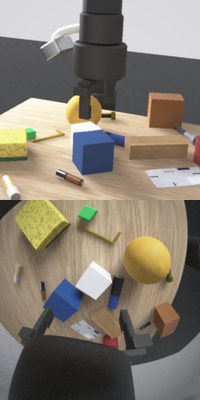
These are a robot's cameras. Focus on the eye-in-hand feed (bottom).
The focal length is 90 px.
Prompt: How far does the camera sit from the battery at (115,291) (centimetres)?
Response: It's 14.8 centimetres away.

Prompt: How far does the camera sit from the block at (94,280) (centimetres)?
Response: It's 11.8 centimetres away.

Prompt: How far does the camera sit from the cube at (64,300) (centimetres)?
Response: It's 12.4 centimetres away.

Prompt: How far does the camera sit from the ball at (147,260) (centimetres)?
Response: It's 7.5 centimetres away.

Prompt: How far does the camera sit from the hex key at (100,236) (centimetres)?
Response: It's 10.9 centimetres away.

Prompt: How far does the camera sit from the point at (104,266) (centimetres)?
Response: It's 14.1 centimetres away.

